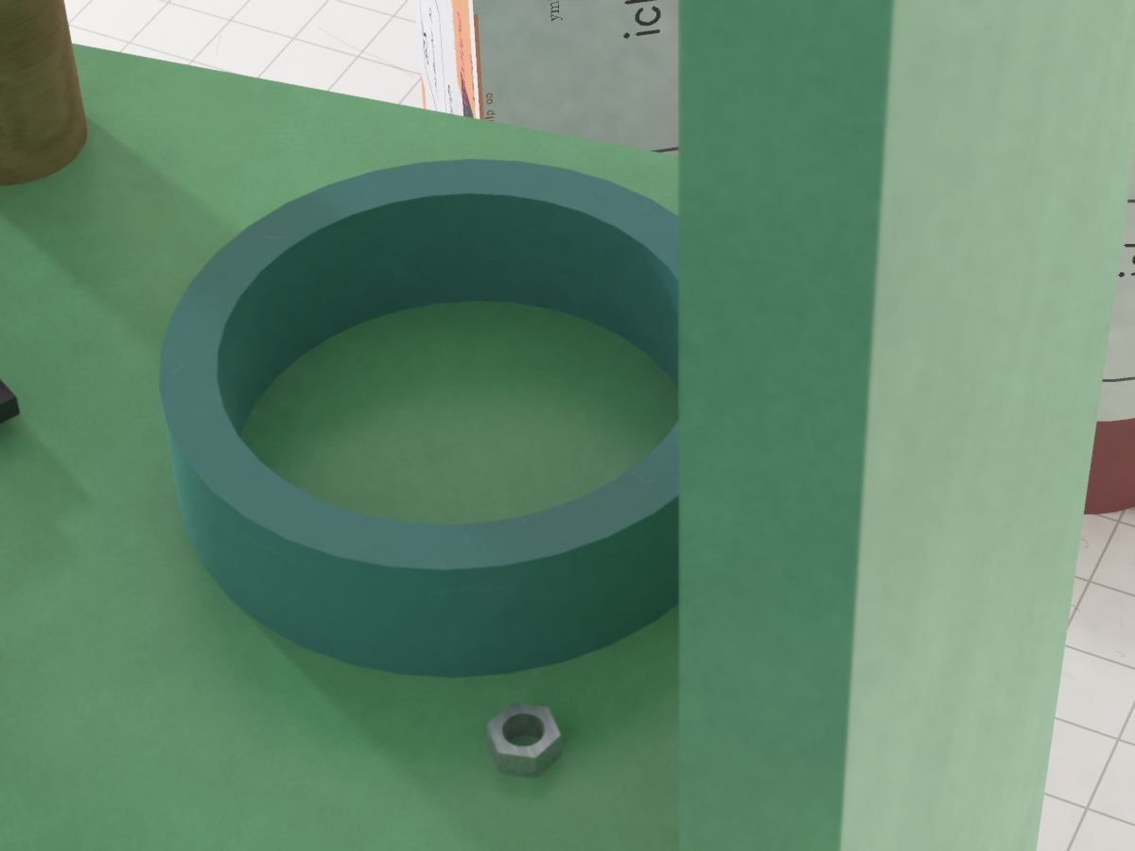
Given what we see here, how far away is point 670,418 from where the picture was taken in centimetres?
47.5

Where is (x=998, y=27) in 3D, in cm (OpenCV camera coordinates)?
(4.3, -4.0, 28.9)

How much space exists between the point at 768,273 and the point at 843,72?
24 mm

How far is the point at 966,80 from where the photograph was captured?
27.4 cm

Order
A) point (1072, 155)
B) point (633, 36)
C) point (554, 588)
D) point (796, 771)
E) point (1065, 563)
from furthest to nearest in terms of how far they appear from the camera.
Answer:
point (633, 36)
point (1065, 563)
point (554, 588)
point (1072, 155)
point (796, 771)

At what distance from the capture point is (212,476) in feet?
1.43

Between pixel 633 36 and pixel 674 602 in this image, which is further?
pixel 633 36

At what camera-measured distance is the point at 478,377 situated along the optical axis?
48.3 centimetres

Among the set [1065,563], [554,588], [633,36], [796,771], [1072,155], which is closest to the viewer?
[796,771]

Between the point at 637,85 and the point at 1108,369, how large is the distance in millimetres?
160

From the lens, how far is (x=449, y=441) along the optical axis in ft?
1.55

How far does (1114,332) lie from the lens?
83.2cm

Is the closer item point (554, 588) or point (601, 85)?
point (554, 588)

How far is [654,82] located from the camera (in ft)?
2.73

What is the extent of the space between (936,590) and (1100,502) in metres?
0.56

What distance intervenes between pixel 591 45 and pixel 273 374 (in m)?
0.35

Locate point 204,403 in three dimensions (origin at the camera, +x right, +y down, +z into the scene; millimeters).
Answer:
(-56, -3, 446)

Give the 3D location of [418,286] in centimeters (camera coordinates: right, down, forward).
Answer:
(-2.5, -2.4, 49.3)

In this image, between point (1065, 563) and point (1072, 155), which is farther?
point (1065, 563)

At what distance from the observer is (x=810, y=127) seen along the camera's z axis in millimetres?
237

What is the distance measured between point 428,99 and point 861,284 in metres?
0.75

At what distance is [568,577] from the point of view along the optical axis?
0.43 metres

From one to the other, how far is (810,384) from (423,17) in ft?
2.35
